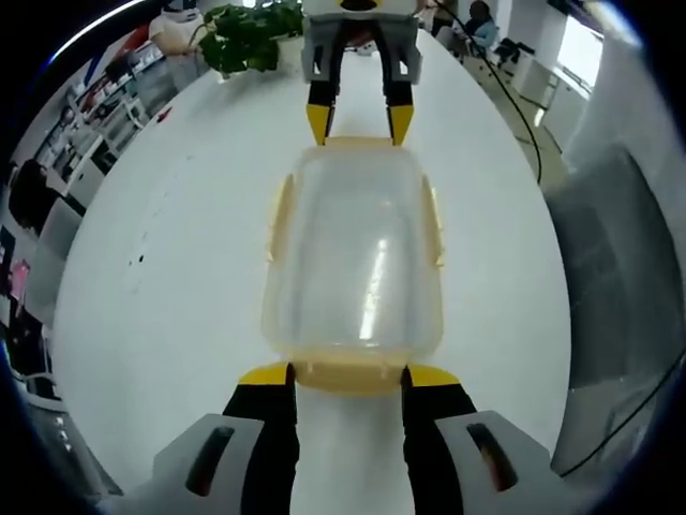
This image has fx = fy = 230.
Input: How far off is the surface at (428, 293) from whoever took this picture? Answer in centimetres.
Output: Looks like 20.5 cm.
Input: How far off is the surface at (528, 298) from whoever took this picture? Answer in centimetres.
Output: Looks like 18.8 cm.
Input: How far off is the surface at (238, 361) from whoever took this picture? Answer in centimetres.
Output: Looks like 18.5 cm.
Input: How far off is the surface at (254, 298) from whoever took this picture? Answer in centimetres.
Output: Looks like 21.1 cm.
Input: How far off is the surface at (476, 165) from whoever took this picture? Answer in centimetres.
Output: Looks like 26.8 cm.
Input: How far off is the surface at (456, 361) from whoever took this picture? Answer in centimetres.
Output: Looks like 17.4 cm.
